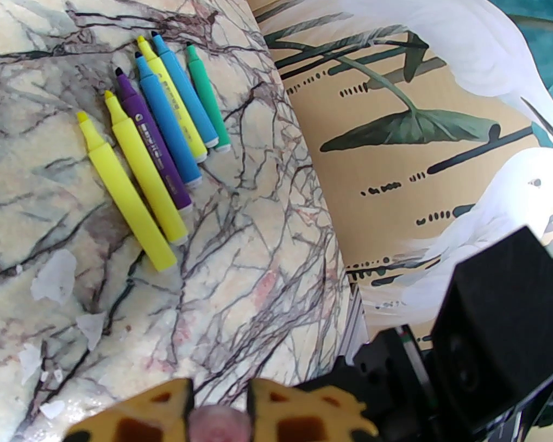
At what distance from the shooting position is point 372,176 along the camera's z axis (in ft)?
2.194

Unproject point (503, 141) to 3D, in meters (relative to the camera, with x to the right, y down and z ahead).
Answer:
(0.437, -0.141, 0.562)

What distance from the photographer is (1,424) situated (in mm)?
113

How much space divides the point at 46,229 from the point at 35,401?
3.75 inches

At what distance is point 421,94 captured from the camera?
58.5cm

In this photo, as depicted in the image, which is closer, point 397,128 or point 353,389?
point 353,389

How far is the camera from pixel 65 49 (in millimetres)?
196

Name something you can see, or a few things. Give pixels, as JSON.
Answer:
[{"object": "clear pen cap", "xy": [220, 435]}]

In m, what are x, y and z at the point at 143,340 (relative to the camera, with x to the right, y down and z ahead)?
(-0.085, 0.079, 0.216)

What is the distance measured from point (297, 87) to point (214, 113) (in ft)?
1.193

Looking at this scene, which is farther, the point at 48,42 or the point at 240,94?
the point at 240,94

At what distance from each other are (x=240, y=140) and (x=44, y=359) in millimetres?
307

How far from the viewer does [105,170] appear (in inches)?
8.01

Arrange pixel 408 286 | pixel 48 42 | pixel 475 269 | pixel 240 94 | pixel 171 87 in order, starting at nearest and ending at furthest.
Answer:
1. pixel 475 269
2. pixel 48 42
3. pixel 171 87
4. pixel 240 94
5. pixel 408 286

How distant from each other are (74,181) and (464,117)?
2.061 ft

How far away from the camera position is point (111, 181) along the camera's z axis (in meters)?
0.207

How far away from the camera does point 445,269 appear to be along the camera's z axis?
68.6cm

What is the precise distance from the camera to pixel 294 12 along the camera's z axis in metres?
0.593
